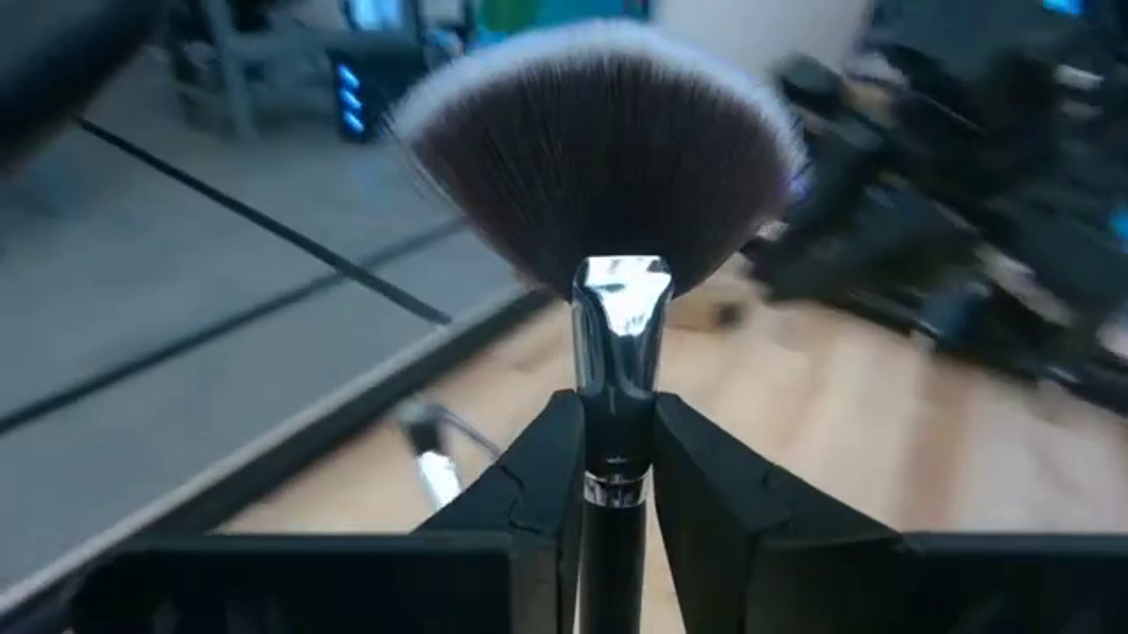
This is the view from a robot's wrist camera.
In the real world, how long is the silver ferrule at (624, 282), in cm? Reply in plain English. The estimated length of the silver ferrule at (624, 282) is 4.0 cm.
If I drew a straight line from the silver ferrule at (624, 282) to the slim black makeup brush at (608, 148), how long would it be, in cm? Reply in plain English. The actual distance between the silver ferrule at (624, 282) and the slim black makeup brush at (608, 148) is close to 2.3 cm.
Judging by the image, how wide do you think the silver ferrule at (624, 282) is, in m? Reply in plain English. The real width of the silver ferrule at (624, 282) is roughly 0.014 m.
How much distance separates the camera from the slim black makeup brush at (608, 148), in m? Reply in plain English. The slim black makeup brush at (608, 148) lies at roughly 0.099 m from the camera.
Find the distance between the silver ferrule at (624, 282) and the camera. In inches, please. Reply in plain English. The distance between the lens and the silver ferrule at (624, 282) is 4.0 in.
